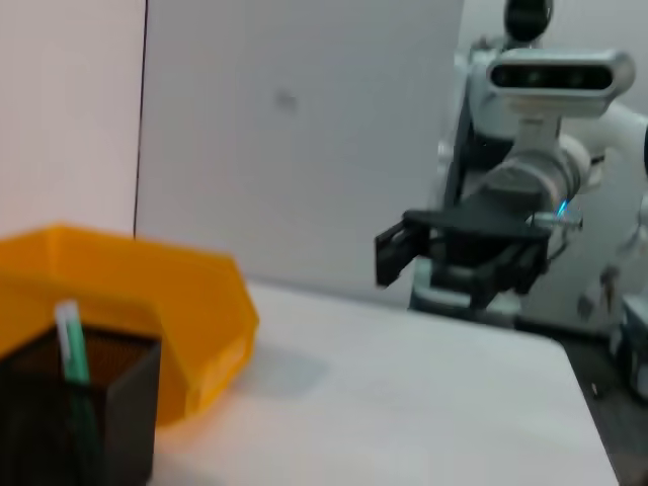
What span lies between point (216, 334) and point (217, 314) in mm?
19

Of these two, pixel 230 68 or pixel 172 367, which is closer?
pixel 172 367

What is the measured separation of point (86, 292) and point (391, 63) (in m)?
0.50

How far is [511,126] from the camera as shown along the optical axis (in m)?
2.24

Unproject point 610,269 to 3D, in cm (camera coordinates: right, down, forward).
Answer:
(114.0, 9.4, 242.6)

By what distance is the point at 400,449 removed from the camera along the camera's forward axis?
19.81 inches

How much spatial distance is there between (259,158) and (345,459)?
46.3 cm

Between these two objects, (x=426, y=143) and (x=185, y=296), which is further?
(x=426, y=143)

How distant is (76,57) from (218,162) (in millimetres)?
222

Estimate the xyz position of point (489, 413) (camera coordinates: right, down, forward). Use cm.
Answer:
(16.1, 15.7, 57.9)

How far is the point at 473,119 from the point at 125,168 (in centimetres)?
175.0

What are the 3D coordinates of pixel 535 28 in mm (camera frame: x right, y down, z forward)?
(710, -708, 2031)

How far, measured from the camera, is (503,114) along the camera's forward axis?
2236 millimetres

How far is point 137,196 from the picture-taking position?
87.8 centimetres

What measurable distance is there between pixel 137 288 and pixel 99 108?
28.4 cm

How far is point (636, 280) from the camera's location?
8.802ft

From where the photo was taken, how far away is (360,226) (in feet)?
2.72

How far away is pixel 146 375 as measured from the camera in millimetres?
382

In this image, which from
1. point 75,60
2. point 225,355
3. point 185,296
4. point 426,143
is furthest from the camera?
point 426,143

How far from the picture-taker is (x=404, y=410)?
0.56 m

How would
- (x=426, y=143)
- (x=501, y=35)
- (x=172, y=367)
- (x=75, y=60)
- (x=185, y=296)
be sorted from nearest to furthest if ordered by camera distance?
(x=172, y=367) < (x=185, y=296) < (x=75, y=60) < (x=426, y=143) < (x=501, y=35)

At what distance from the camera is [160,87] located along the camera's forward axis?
0.83 meters

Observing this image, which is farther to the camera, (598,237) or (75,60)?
(598,237)
